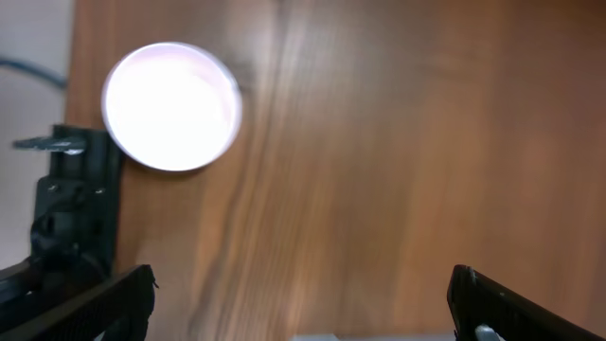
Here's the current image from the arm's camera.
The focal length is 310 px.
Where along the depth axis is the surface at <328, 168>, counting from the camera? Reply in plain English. Roughly 390 millimeters.
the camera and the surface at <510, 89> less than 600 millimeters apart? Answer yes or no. Yes.
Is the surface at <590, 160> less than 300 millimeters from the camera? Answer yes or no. No.
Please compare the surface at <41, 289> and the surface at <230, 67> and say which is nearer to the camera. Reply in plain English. The closer one is the surface at <41, 289>.
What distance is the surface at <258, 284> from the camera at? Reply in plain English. Its depth is about 376 millimeters.
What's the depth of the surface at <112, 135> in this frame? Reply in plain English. It's 281 millimeters away.
